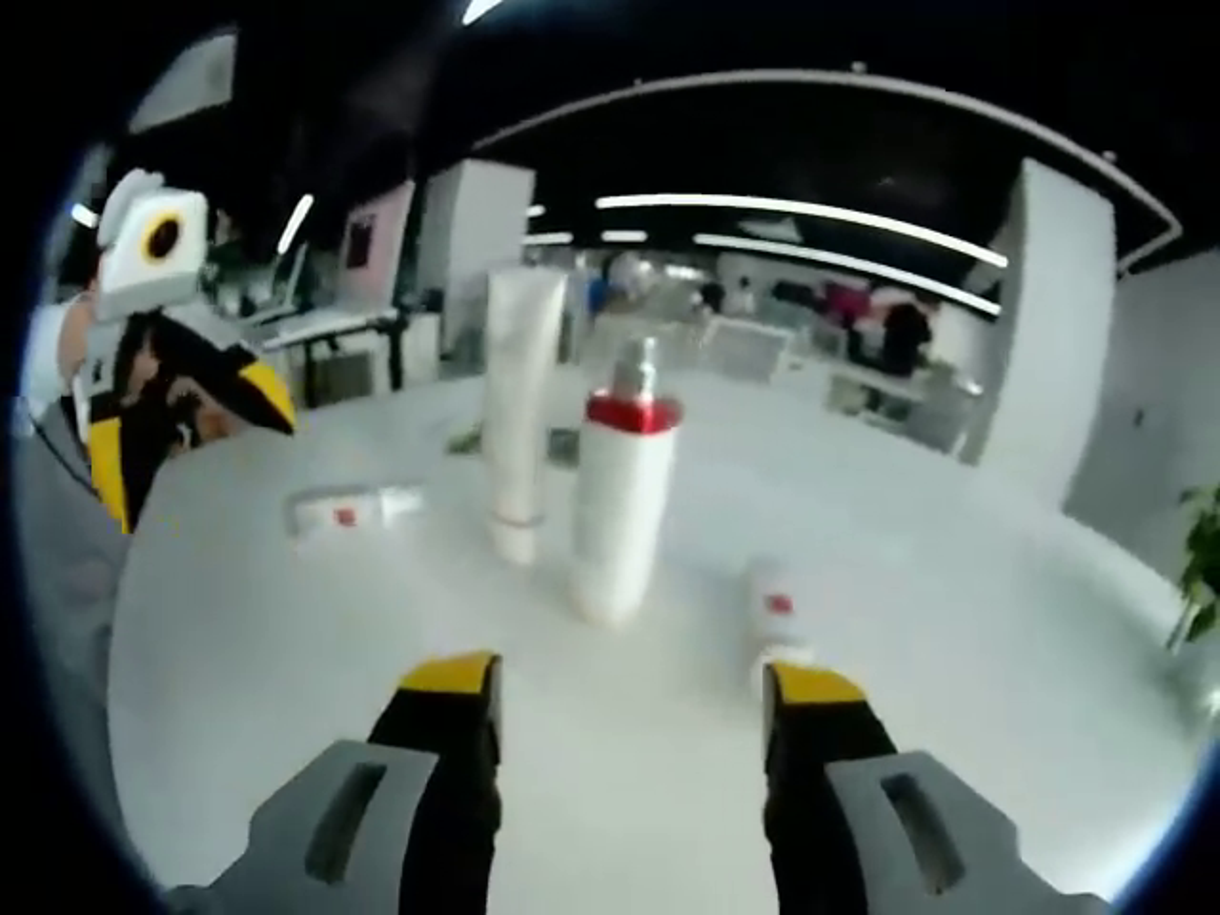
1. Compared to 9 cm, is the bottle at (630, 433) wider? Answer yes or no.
No.
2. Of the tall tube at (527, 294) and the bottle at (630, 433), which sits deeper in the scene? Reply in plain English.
When the tall tube at (527, 294) and the bottle at (630, 433) are compared by camera distance, the farther is the tall tube.
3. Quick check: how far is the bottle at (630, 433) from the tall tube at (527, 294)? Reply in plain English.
Measured in 3D, the distance from the bottle at (630, 433) to the tall tube at (527, 294) is 10.3 cm.
